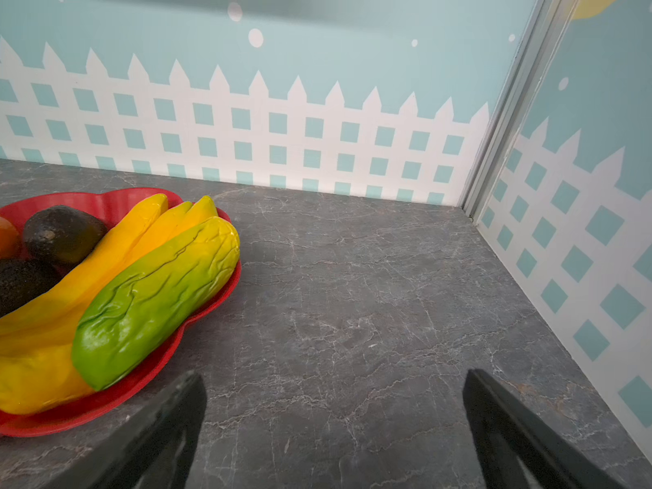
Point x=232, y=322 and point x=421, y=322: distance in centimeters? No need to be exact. 18
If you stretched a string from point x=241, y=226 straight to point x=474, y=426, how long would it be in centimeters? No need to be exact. 34
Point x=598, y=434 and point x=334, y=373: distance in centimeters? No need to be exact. 21
